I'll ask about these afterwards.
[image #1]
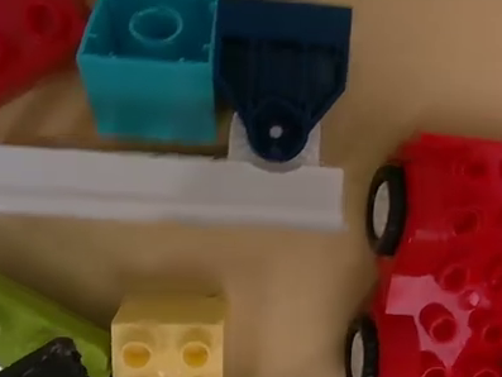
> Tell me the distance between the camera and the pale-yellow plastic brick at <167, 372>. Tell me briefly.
Looks like 14.7 cm.
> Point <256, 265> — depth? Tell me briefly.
About 16.3 cm from the camera.
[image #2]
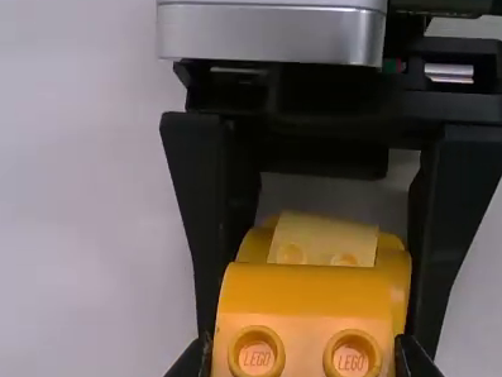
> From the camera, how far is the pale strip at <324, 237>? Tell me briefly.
12.4 cm.
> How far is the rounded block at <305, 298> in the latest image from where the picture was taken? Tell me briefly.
The depth is 9.3 cm.
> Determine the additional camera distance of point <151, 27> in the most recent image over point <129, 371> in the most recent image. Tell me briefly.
Close to 10.3 cm.
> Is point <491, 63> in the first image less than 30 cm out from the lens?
yep
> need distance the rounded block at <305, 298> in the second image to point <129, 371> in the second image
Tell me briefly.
Straight line: 11.1 cm.
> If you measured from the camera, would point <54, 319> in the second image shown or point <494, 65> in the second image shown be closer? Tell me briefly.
Point <494, 65> in the second image shown, I think.
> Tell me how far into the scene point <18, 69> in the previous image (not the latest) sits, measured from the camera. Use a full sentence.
Point <18, 69> in the previous image (not the latest) sits about 12.5 cm away.
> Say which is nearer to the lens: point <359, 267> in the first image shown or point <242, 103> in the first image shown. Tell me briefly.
Pretty sure it's point <242, 103> in the first image shown.
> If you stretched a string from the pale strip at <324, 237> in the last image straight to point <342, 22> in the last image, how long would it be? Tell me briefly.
That's roughly 5.6 cm.
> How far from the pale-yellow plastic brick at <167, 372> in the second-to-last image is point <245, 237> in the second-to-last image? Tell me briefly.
About 4.7 cm.
